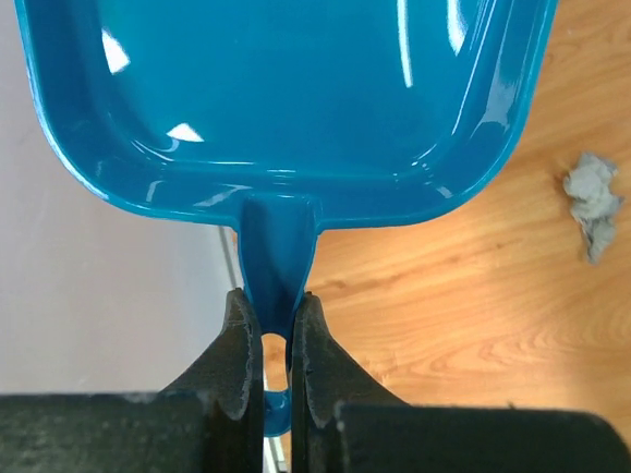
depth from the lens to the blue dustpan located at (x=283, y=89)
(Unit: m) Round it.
Around 0.12 meters

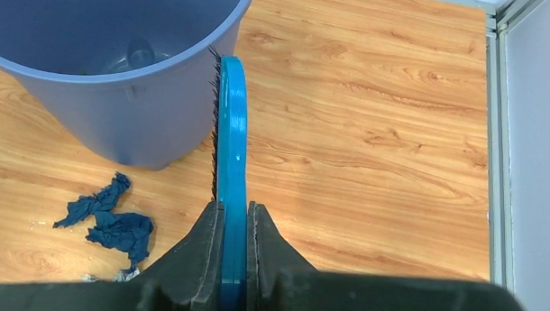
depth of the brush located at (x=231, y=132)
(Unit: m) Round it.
Around 0.13 meters

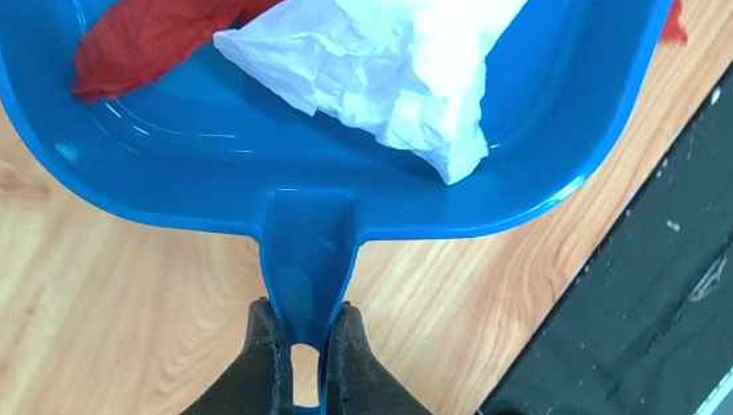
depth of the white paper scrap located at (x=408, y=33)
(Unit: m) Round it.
Around 0.10 meters

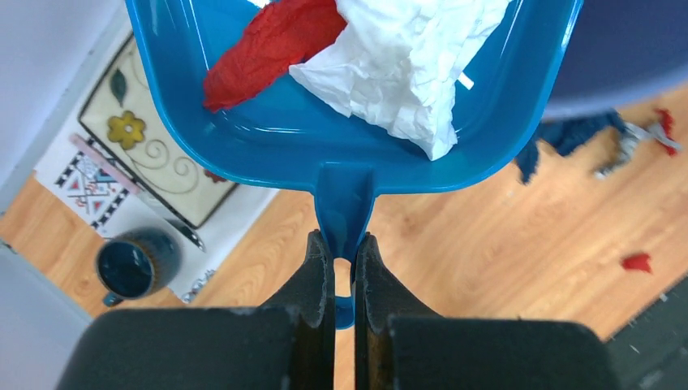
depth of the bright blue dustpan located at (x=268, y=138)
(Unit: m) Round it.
Around 0.12 meters

